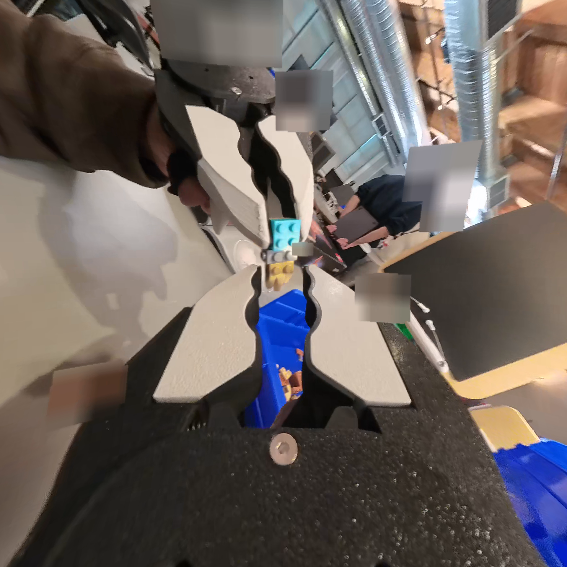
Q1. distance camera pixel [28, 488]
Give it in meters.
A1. roughly 0.12 m

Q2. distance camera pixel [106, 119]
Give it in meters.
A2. roughly 0.20 m

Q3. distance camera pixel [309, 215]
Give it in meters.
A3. roughly 0.14 m

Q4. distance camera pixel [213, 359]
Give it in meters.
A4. roughly 0.07 m

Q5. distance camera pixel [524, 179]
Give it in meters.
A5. roughly 3.78 m

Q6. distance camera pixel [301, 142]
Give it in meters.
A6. roughly 0.16 m

